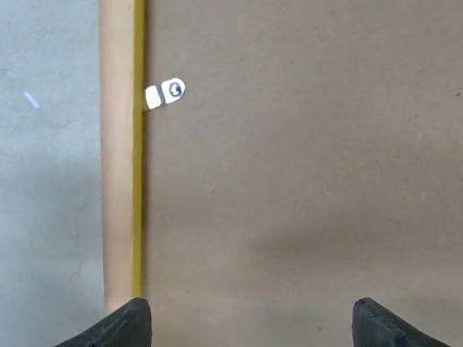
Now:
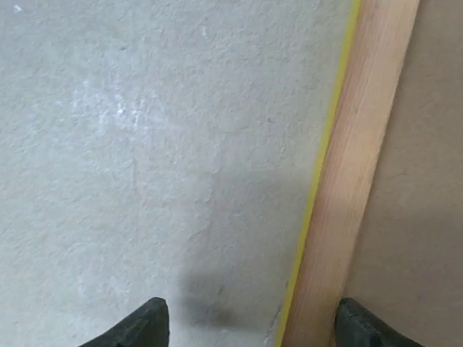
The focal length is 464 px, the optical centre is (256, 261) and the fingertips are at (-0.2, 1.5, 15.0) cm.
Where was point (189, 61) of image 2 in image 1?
[46, 166]
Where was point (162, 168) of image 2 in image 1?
[45, 234]
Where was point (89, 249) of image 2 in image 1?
[15, 287]
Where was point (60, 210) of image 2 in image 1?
out of view
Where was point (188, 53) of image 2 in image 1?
[45, 162]
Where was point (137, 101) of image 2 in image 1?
[23, 193]
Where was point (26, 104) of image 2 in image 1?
out of view
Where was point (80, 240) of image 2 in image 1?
[9, 281]
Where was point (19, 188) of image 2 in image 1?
out of view
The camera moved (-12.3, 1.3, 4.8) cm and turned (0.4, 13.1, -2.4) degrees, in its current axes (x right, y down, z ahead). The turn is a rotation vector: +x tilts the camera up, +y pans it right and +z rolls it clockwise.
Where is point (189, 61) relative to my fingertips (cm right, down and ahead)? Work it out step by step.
In image 1: (46, 166)
Lens distortion: small
Corrected for the turn = (46, 166) rotated by (-0.4, -13.1, 2.4) degrees = (-94, 143)
Parallax in x = -94 - 189 = -283 px
Pixels from centre = -94 - 256 = -350 px
Depth = (focal length × move right - pixels from centre × move ahead) / parallax = (464 × (-12.3) - (-350) × 4.8) / (-283) = (-5707.2 - (-1680)) / (-283) = -4027.2 / (-283) = 14.2 cm
Right of the camera = (x - centre x) × depth / focal length = (189 - 256) × 14.2 / 464 = -2.1 cm
Down from the camera = (y - centre y) × depth / focal length = (61 - 261) × 14.2 / 464 = -6.1 cm
From the fingertips = (right, down, depth) - fingertips = (-2.1, -6.1, 14.2) - (-0.2, 1.5, 15.0) = (-1.9, -7.6, -0.8) cm
Between the fingers? no
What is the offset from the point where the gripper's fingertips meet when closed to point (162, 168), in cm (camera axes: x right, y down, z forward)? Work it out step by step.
In image 1: (45, 234)
Lens distortion: small
Corrected for the turn = (45, 234) rotated by (-0.4, -13.1, 2.4) degrees = (-99, 221)
Parallax in x = -99 - 162 = -261 px
Pixels from centre = -99 - 256 = -355 px
Depth = (focal length × move right - pixels from centre × move ahead) / parallax = (464 × (-12.3) - (-355) × 4.8) / (-261) = (-5707.2 - (-1704)) / (-261) = -4003.2 / (-261) = 15.3 cm
Right of the camera = (x - centre x) × depth / focal length = (162 - 256) × 15.3 / 464 = -3.1 cm
Down from the camera = (y - centre y) × depth / focal length = (168 - 261) × 15.3 / 464 = -3.1 cm
From the fingertips = (right, down, depth) - fingertips = (-3.1, -3.1, 15.3) - (-0.2, 1.5, 15.0) = (-2.9, -4.6, 0.3) cm
Between the fingers? no
